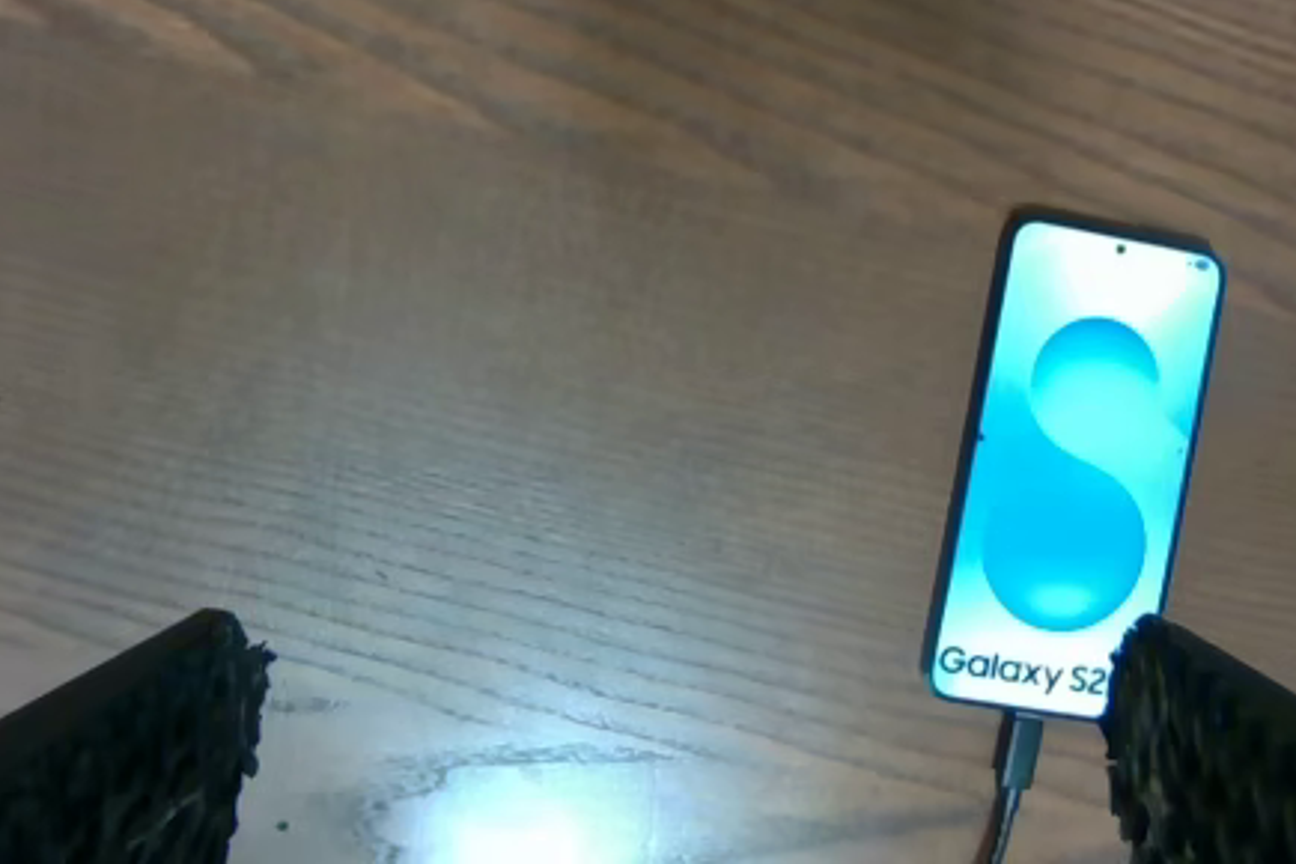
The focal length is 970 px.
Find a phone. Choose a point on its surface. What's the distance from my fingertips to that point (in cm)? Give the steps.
Where the fingertips would meet: at (682, 672), depth ≈ 9.5 cm
Phone: at (1106, 287), depth ≈ 30.8 cm
Forward = object depth - fingertip depth = 30.8 - 9.5 = 21.3 cm
Right of the fingertips ≈ 13.3 cm
Down from the fingertips ≈ -4.7 cm
Distance = √(forward² + right² + down²) = √(21.3² + 13.3² + (-4.7)²) = 25.5 cm
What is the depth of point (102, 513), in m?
0.284
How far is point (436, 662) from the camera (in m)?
0.295
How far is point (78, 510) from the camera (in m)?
0.283
